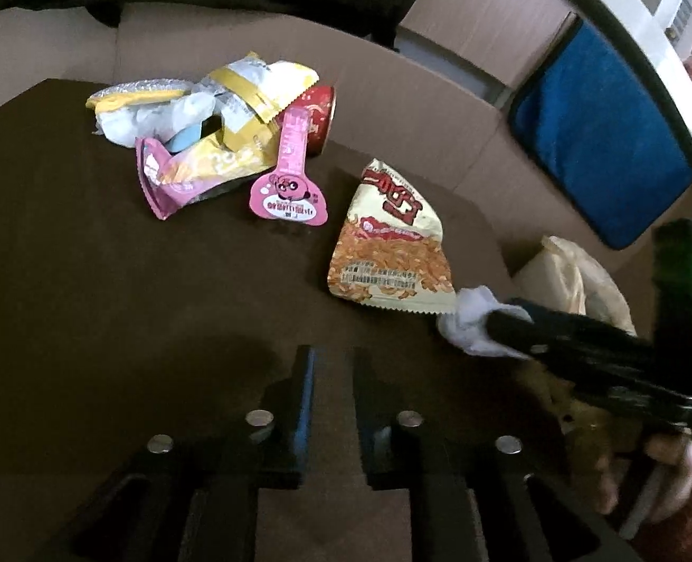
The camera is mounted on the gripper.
Prompt: Please report the distance between the lens and the cream snack bag at (388,241). (in cm) A rough figure will do. Just the number.
Response: 20

Prompt: The pink wrapper at (285,178) from the dark brown table at (66,283), distance, in cm? A rough figure will do. Just the number.
Response: 15

Prompt: What is the direct line distance between the cream snack bag at (388,241) and the spot at pixel (568,63), in cm? A rough figure will do. Just the number.
Response: 29

Prompt: Is the pink wrapper at (285,178) or is the spot at pixel (218,289) the farther one from the camera?
Response: pink wrapper at (285,178)

Prompt: Estimate depth: the dark brown table at (66,283). (in cm) A rough figure will do. Just the number.
Response: 12

Prompt: Tell me the distance between the camera and the yellow-and-white packet at (235,93). (in cm) A rough figure will do. Just the number.
Response: 18

Prompt: The yellow-and-white packet at (235,93) is how far from the spot at pixel (125,155), in cm? A rough figure will do. Just the number.
Response: 10

Prompt: How far back from the lens is the spot at pixel (319,320), in cm? A rough figure will do. Just the number.
Response: 18

